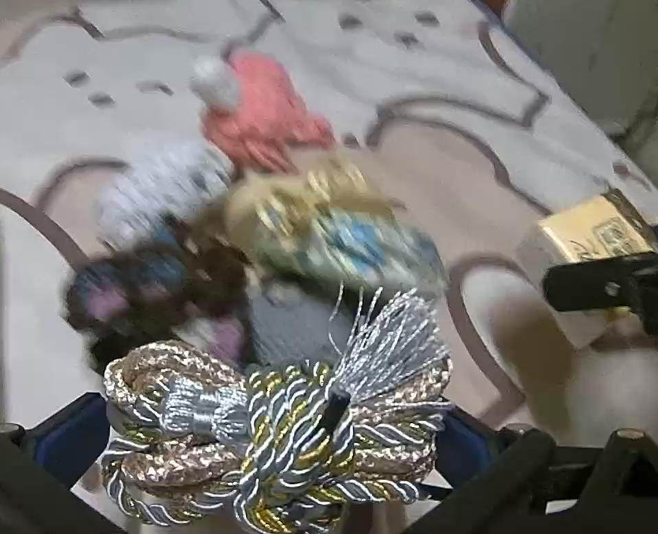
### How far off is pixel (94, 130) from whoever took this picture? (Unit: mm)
330

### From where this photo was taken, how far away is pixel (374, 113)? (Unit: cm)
37.9

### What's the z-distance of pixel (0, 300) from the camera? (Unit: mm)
237

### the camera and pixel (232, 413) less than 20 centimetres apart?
yes

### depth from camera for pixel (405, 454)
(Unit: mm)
120

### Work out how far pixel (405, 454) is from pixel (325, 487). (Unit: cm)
2.1

